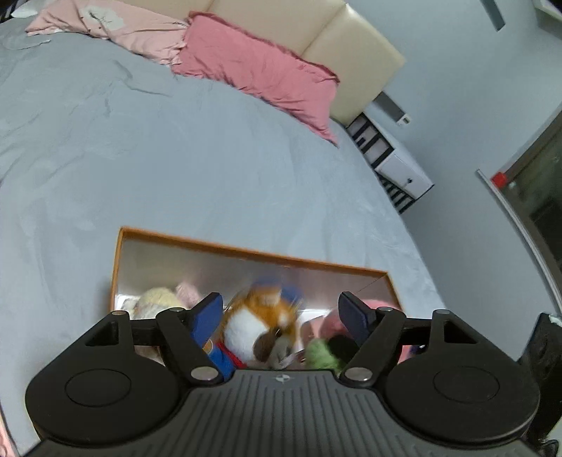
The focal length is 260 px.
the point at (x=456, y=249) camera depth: 130.8 centimetres.
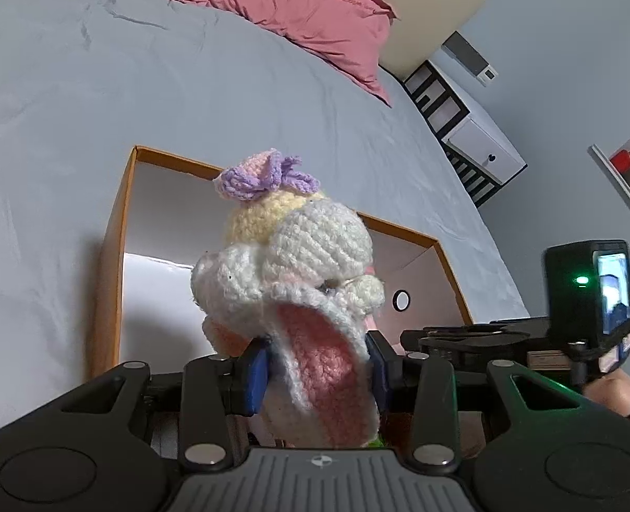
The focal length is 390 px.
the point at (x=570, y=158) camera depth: 140.4 centimetres.
